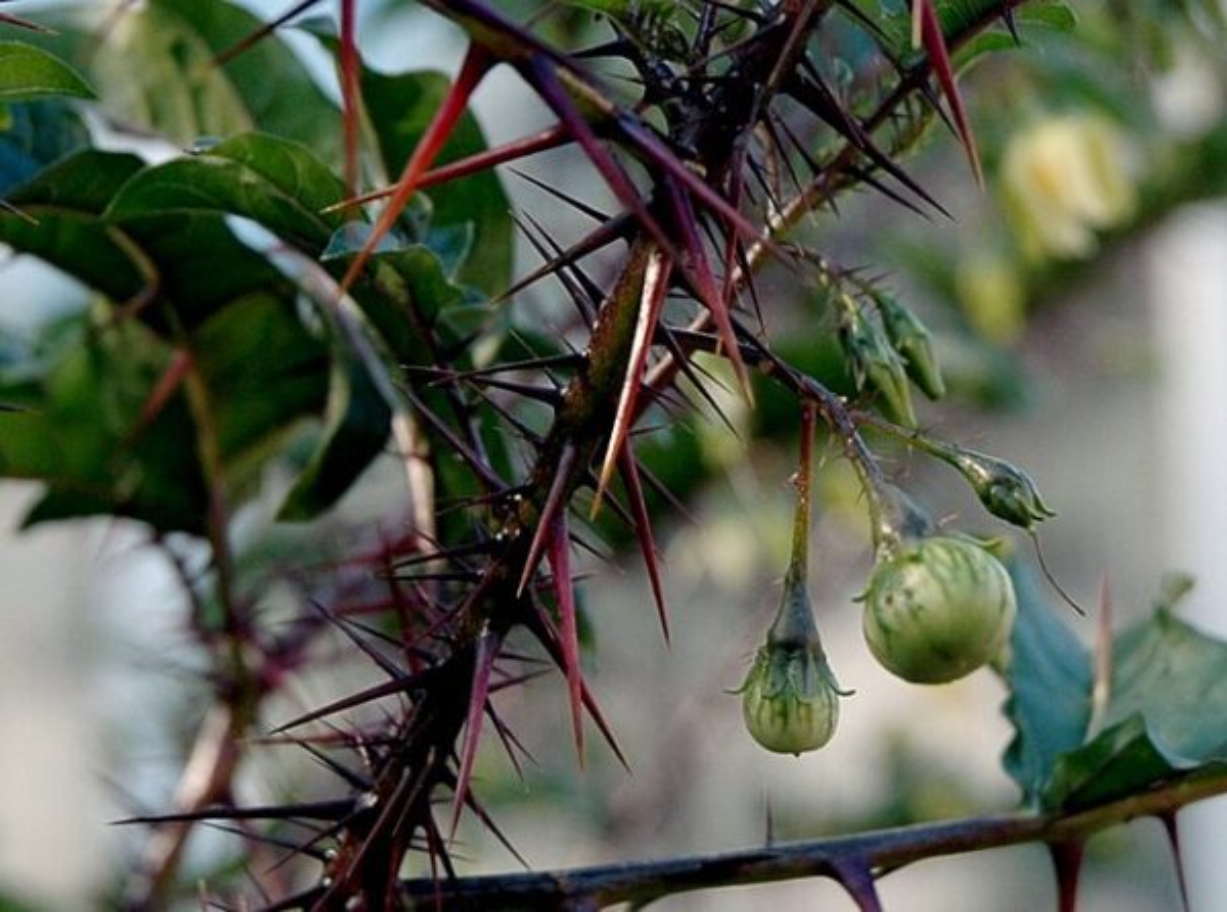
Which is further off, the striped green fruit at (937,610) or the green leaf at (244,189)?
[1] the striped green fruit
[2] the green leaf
2
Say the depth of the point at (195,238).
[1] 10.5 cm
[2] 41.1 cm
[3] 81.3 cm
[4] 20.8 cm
2
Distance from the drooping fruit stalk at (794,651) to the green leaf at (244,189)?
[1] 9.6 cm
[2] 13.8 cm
1
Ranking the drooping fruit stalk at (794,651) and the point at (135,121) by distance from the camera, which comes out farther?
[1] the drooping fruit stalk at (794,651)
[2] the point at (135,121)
2
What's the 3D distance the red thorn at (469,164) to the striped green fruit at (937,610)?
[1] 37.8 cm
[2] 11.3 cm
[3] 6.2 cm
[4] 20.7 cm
3
